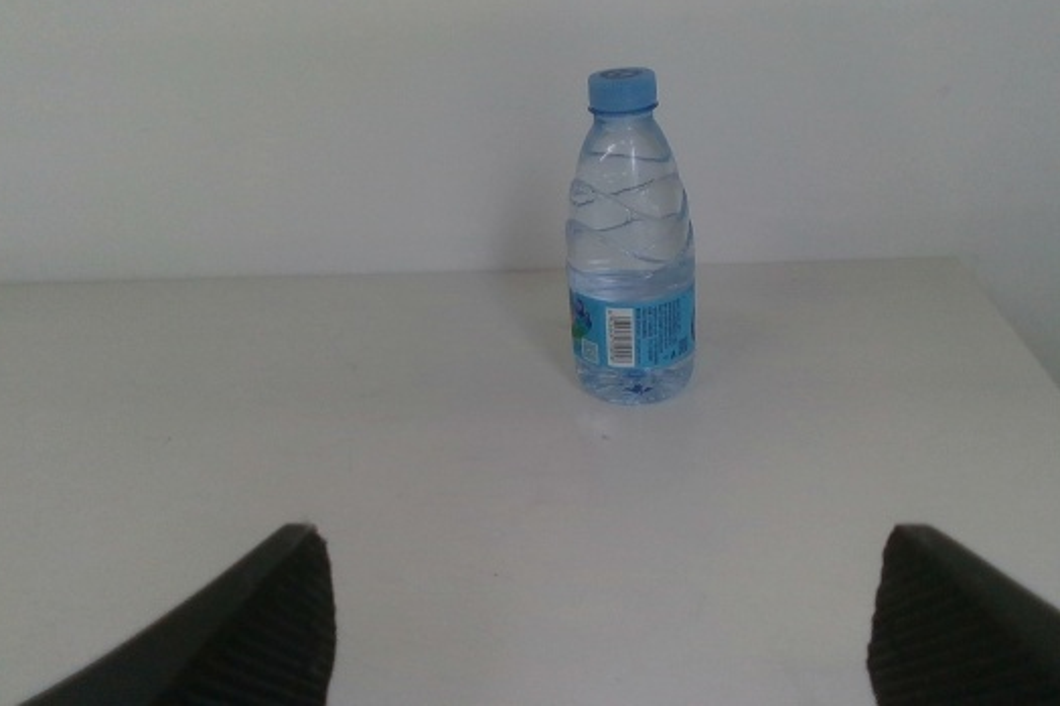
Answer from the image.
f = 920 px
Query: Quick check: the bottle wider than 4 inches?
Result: No
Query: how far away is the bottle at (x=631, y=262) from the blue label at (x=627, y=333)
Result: 1.5 inches
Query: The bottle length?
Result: 6.7 inches
